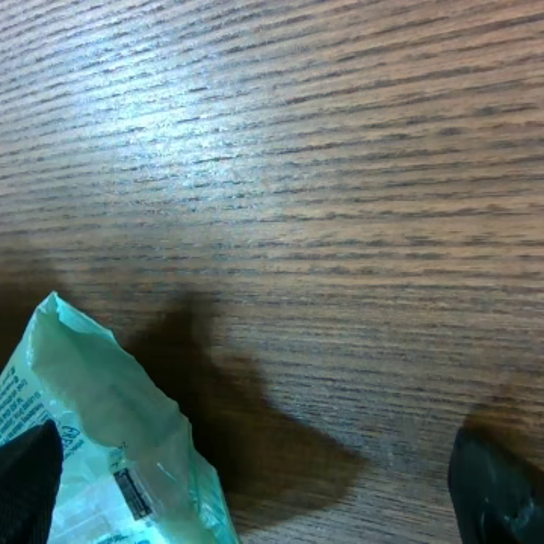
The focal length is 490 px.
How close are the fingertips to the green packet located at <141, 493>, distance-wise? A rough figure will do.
3 cm

